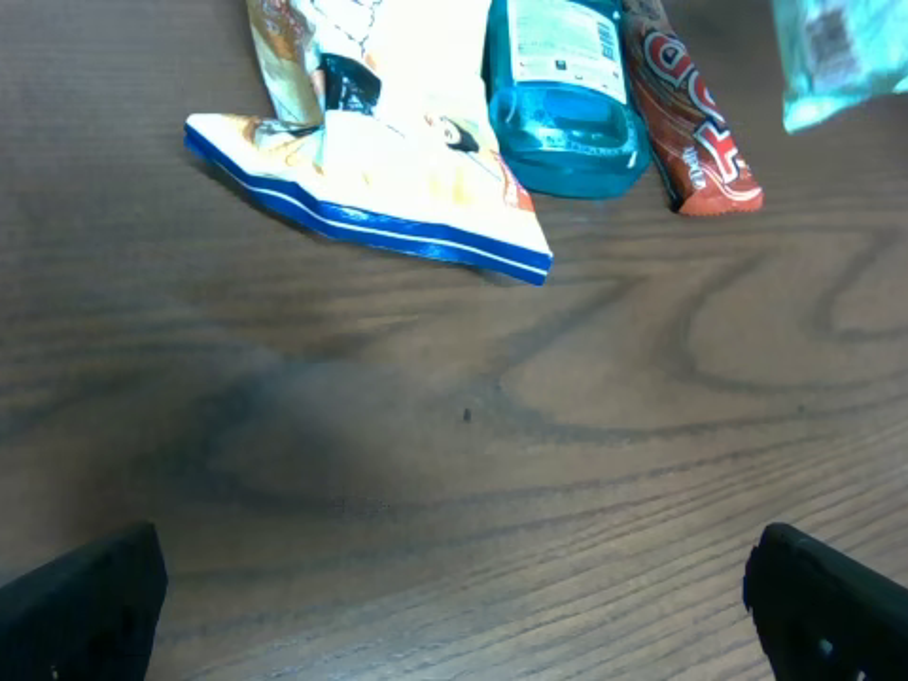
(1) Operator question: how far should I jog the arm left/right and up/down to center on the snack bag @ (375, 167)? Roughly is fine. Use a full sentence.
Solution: The horizontal and vertical correction to target the snack bag @ (375, 167) is 2cm to the left and 3cm up.
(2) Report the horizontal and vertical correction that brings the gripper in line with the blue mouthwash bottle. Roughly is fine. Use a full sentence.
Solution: Lining up the fingers on the blue mouthwash bottle means moving them 5cm to the right and 4cm up.
